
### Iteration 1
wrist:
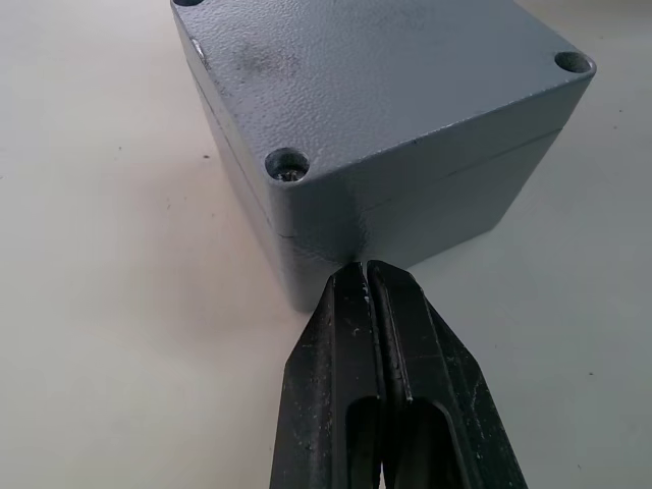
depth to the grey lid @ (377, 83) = 7.5 cm
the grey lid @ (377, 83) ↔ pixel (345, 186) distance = 2.2 cm

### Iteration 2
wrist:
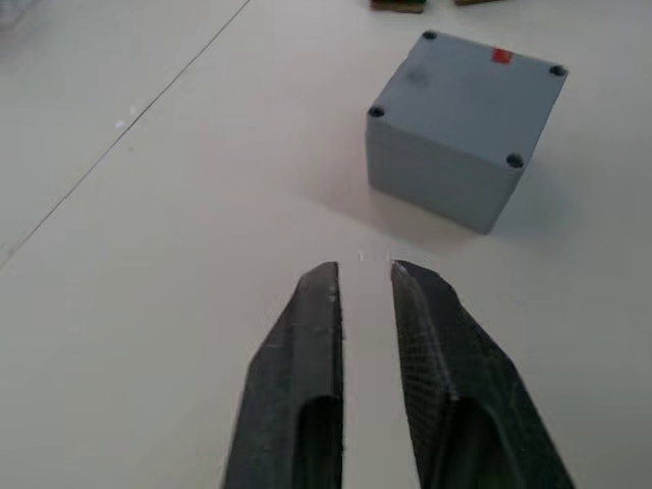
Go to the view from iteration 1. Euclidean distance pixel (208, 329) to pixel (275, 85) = 7.2 cm
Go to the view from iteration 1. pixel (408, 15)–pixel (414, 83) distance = 2.3 cm
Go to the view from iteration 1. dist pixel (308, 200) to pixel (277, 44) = 3.7 cm
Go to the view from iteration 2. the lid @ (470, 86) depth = 19.3 cm
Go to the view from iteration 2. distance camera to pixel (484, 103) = 18.7 cm
